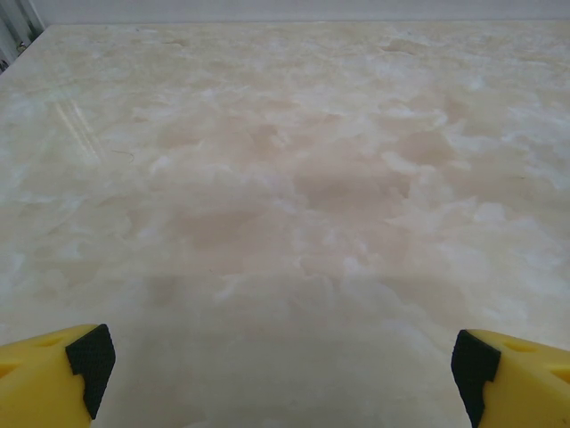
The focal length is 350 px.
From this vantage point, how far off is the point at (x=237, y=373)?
14.9 cm
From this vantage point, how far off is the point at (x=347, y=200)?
20.9 cm
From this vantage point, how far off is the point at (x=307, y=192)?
21.4 cm
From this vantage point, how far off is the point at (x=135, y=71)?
31.0 cm
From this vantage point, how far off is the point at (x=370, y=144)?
24.0 cm
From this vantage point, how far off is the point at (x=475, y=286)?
17.2 cm
